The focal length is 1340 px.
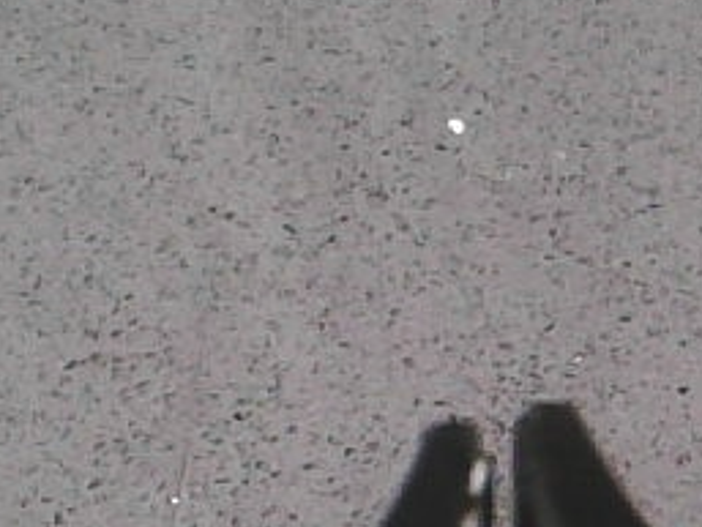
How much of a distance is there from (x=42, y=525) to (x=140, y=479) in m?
0.02

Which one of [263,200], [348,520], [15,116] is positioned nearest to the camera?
[348,520]

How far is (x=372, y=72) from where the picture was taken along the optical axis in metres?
0.40

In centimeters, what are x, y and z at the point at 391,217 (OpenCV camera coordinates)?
(1.1, -1.3, 36.6)

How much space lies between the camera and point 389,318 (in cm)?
34.6

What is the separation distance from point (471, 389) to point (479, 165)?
73mm

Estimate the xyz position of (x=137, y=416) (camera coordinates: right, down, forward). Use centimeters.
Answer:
(-5.1, 3.6, 33.6)

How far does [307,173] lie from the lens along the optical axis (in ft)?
1.24

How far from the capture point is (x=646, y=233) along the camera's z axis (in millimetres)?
355

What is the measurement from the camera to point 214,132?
0.39 meters

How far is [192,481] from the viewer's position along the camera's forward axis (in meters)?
0.32

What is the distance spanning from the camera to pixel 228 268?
36.0cm

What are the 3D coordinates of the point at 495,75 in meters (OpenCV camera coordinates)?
(0.043, -0.056, 0.395)

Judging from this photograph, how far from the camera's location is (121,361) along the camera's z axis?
1.134 ft

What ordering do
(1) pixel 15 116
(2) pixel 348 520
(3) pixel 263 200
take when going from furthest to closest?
(1) pixel 15 116
(3) pixel 263 200
(2) pixel 348 520

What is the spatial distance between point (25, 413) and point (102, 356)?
0.02m

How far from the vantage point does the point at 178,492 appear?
32.3 centimetres

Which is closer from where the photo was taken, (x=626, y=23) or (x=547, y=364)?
(x=547, y=364)

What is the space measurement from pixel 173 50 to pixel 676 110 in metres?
0.15

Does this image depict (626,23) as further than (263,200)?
Yes

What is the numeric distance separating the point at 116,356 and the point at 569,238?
0.394ft

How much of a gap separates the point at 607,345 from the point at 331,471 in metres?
0.07

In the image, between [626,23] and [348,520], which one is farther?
[626,23]
